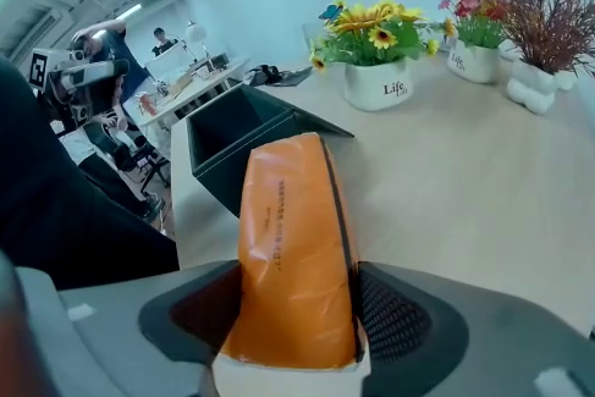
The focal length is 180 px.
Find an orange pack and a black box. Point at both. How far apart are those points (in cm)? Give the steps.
Orange pack: pixel (296, 249), depth ≈ 8.0 cm
Black box: pixel (244, 119), depth ≈ 33.8 cm
Difference in the image plane ≈ 17.5 cm
Depth difference = 33.8 - 8.0 = 25.8 cm
Distance = √(difference in the image plane² + depth difference²) = √(17.5² + 25.8²) = 31.2 cm
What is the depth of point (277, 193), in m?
0.099
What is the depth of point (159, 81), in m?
1.368
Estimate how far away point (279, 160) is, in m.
0.111
